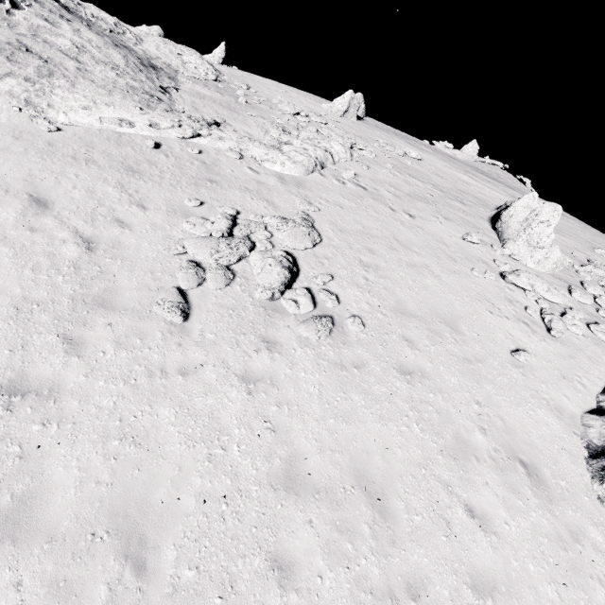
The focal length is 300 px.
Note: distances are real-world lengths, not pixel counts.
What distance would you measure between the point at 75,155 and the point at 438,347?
45.9ft

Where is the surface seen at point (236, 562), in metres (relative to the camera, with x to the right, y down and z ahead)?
(-1.05, 4.17, 4.84)

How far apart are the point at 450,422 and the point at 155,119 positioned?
655 inches

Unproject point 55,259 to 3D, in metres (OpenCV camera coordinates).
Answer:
(-6.18, -1.08, 7.56)

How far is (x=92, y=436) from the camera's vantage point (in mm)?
5367

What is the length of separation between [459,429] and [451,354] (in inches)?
92.3

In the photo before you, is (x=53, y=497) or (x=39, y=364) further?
(x=39, y=364)

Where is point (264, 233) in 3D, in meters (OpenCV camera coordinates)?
(-1.33, -2.38, 10.49)

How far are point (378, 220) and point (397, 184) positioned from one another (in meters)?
5.79

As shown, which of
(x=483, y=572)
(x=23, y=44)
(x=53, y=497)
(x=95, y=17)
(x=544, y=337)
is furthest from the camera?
(x=95, y=17)

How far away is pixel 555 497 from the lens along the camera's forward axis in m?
7.00

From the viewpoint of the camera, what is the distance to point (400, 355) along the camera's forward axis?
856 centimetres

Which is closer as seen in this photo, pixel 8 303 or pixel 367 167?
pixel 8 303

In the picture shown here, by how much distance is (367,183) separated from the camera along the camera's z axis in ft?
55.0

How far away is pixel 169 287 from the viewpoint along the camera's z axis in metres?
7.82

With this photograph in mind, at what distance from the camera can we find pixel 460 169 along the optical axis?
27641mm

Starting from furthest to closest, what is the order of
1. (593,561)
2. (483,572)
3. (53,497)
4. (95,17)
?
(95,17) > (593,561) > (483,572) > (53,497)

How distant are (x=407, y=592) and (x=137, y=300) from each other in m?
8.05

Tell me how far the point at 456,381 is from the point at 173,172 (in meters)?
12.3

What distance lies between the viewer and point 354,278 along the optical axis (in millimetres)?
10344

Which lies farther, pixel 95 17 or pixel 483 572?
pixel 95 17

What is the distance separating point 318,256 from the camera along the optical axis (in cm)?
1062

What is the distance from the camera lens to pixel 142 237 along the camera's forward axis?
889 cm
